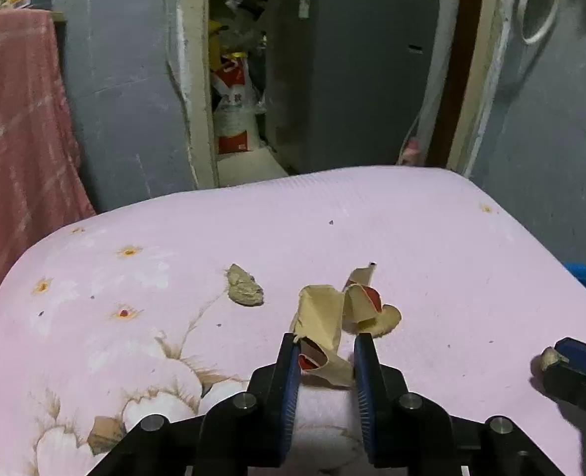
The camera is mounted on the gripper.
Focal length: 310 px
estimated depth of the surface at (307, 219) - 8.3 inches.
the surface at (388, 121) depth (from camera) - 41.7 inches.
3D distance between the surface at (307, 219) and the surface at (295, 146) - 39.2 inches.
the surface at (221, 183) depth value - 50.4 inches.
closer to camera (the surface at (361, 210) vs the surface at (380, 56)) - The surface at (361, 210).
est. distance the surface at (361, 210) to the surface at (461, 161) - 30.2 inches.
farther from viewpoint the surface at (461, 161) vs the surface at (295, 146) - The surface at (295, 146).
